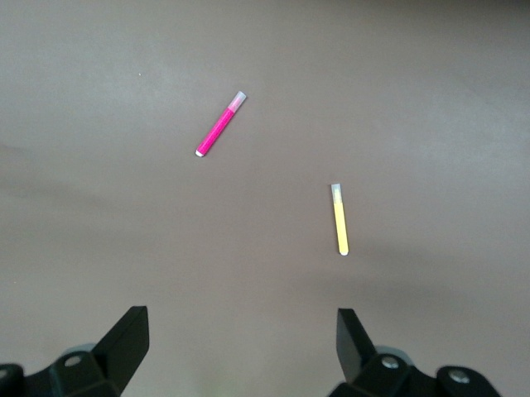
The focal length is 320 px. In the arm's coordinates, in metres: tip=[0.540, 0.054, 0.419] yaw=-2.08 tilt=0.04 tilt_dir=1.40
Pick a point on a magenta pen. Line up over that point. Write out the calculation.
Magenta pen: at (220, 124)
Spot straight below the gripper: (267, 202)
Offset right in the image ≈ -0.078 m
Offset up in the image ≈ 0.141 m
Image right, in the arm's axes = (cos(yaw), sin(yaw)) = (cos(-2.08), sin(-2.08)) = (-0.487, -0.873)
Image up, in the arm's axes = (-sin(yaw), cos(yaw)) = (0.873, -0.487)
Move = offset right × image right + offset up × image up = -0.078 × (-0.487, -0.873) + 0.141 × (0.873, -0.487) = (0.161, -0.001) m
Goal = tip + move = (0.540, 0.054) + (0.161, -0.001) = (0.701, 0.053) m
Distance to move = √(0.161² + (-0.001)²) = 0.161 m
Lined up before the move (within 0.02 m)? 0.161 ≥ 0.02, so no
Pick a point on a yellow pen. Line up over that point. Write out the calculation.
Yellow pen: at (339, 218)
Spot straight below the gripper: (267, 202)
Offset right in the image ≈ 0.132 m
Offset up in the image ≈ -0.031 m
Image right, in the arm's axes = (cos(yaw), sin(yaw)) = (cos(-2.08), sin(-2.08)) = (-0.487, -0.873)
Image up, in the arm's axes = (-sin(yaw), cos(yaw)) = (0.873, -0.487)
Move = offset right × image right + offset up × image up = 0.132 × (-0.487, -0.873) + (-0.031) × (0.873, -0.487) = (-0.091, -0.100) m
Goal = tip + move = (0.540, 0.054) + (-0.091, -0.100) = (0.449, -0.046) m
Distance to move = √((-0.091)² + (-0.100)²) = 0.135 m
Lined up before the move (within 0.02 m)? 0.135 ≥ 0.02, so no
